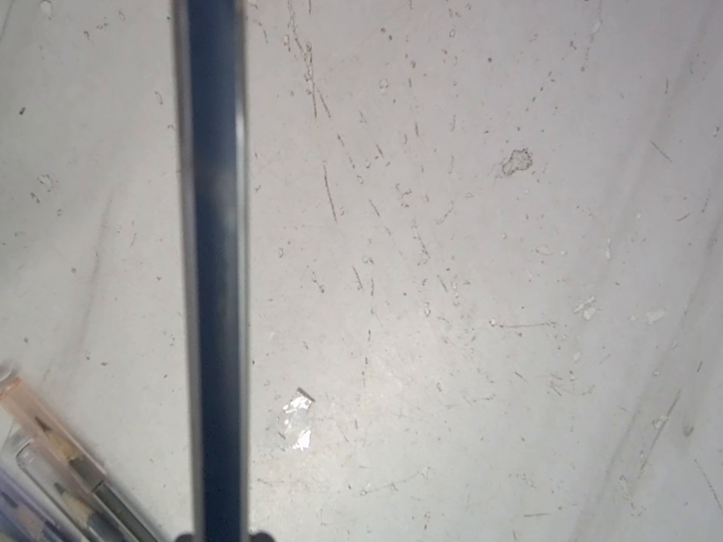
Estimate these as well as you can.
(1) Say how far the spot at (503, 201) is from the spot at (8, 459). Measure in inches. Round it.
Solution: 8 in
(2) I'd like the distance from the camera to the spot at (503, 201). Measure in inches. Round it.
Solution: 9 in
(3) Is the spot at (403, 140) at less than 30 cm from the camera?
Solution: yes
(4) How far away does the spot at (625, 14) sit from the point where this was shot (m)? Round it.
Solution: 0.26 m
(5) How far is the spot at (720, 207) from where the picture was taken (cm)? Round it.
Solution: 29 cm
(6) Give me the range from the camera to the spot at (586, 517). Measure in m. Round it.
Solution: 0.27 m
